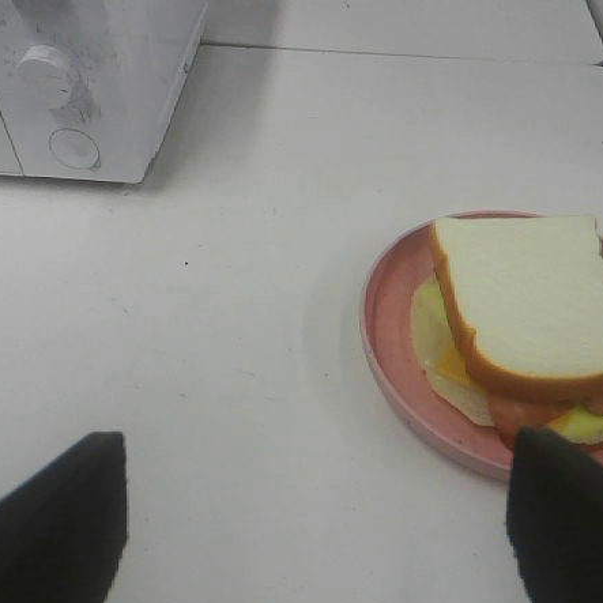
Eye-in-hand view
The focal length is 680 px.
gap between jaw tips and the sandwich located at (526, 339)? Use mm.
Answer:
286 millimetres
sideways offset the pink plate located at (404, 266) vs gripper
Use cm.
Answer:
6.7 centimetres to the right
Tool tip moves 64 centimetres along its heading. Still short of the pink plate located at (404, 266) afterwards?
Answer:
no
